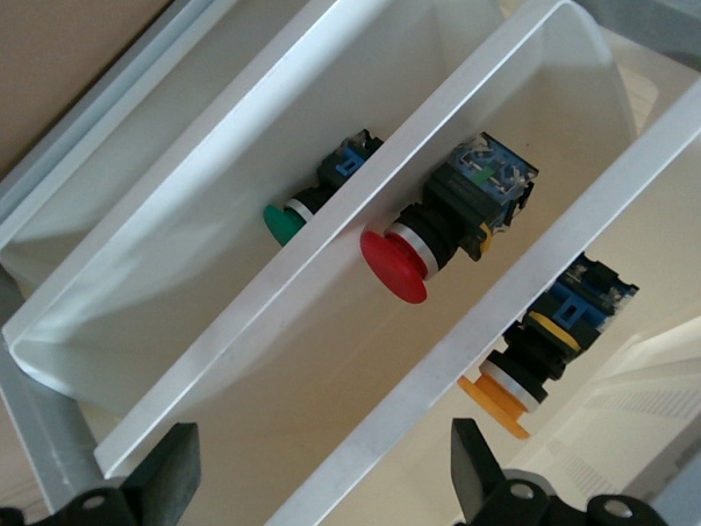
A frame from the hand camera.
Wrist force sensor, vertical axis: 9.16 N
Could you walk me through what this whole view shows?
The camera looks down at a row of pale, open bins or compartments set side by side at a slant. Several of them hold a black electrical push button with a coloured cap, and the black jaws of a gripper show at the bottom edge.
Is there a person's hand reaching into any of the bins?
No, no hand is visible.
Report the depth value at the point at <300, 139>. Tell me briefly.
Looks like 23.3 cm.
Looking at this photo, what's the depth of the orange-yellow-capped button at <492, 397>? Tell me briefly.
About 18.5 cm.
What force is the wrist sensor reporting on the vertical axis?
9.16 N
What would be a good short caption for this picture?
Colourful push buttons sorted into pale bins beneath a robot gripper.
